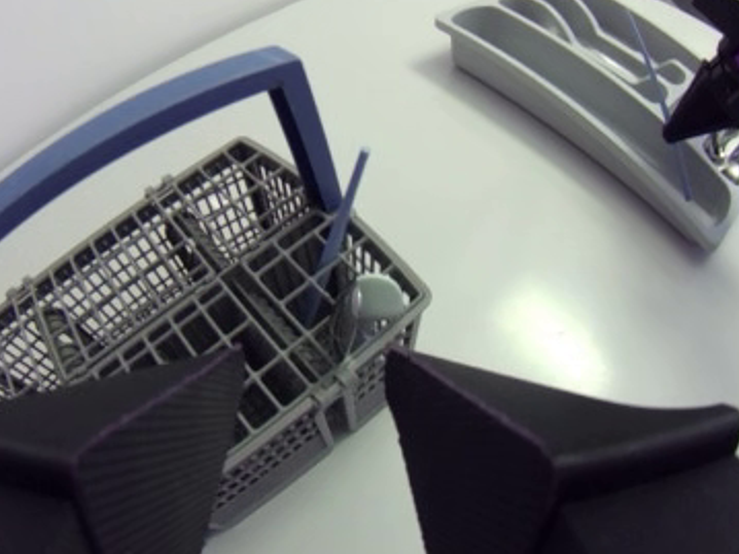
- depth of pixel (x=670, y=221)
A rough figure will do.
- 36 cm
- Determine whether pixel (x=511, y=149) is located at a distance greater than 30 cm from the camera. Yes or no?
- Yes
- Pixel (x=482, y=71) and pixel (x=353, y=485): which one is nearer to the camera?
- Pixel (x=353, y=485)
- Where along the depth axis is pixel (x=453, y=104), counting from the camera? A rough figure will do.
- 44 cm
